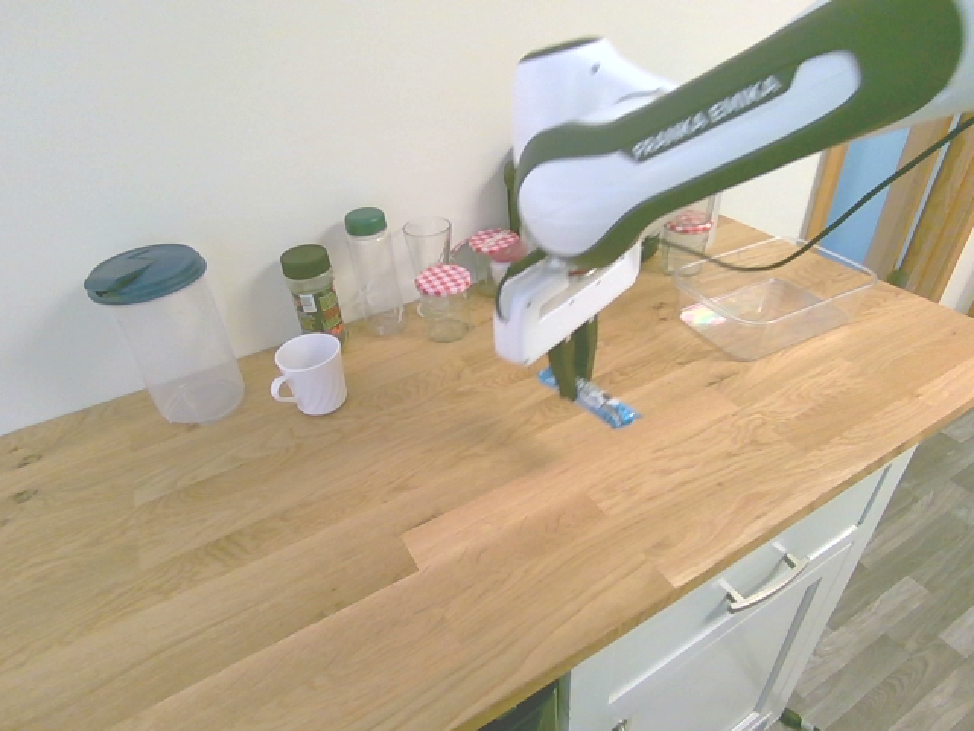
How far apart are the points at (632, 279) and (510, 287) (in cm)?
18.6
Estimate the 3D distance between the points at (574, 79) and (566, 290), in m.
0.183
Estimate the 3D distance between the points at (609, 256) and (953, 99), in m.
0.189
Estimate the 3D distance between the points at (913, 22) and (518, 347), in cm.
34.9
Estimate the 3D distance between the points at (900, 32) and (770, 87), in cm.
5.3
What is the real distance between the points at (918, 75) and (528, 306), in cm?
31.1
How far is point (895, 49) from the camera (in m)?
0.261
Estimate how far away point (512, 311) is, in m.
0.527
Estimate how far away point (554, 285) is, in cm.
54.0
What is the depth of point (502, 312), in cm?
52.5
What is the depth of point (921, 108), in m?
0.279
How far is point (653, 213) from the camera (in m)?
0.362
